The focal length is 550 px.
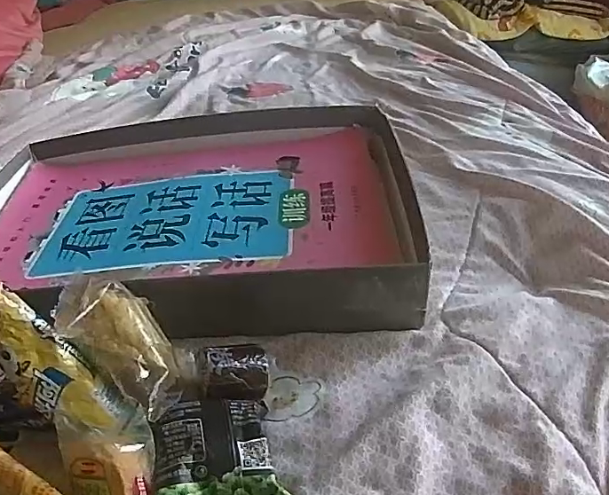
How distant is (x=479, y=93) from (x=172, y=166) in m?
0.346

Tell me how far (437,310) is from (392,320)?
3.2 centimetres

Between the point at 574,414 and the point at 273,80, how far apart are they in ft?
1.760

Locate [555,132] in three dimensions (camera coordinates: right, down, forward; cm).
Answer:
(22.0, -11.0, 44.1)

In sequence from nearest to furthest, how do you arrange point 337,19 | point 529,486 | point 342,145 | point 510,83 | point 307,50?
point 529,486
point 342,145
point 510,83
point 307,50
point 337,19

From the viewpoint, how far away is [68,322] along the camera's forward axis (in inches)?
7.66

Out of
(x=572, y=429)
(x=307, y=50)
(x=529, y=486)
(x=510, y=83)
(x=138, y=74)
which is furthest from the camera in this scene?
(x=307, y=50)

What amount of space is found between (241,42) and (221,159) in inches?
16.49

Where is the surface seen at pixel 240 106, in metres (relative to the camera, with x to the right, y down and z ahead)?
(-0.065, -0.154, 0.570)

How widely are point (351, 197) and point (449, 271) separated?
87 millimetres

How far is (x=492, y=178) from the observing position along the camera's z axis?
0.362 metres

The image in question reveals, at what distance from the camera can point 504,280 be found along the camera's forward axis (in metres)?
0.303

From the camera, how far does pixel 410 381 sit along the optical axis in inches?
9.07

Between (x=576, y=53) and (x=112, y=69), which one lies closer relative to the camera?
(x=112, y=69)

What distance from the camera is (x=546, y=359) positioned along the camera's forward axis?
0.774ft

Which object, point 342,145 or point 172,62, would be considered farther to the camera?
point 172,62

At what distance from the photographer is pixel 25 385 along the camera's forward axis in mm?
186

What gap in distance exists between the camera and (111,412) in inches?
7.32

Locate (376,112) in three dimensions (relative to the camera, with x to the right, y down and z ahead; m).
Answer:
(0.058, -0.109, 0.425)

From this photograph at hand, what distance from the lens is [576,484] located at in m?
0.180

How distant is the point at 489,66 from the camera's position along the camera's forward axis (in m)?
0.664

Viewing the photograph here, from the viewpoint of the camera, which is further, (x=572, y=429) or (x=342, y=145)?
(x=342, y=145)

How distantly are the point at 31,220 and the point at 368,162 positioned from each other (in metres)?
0.253
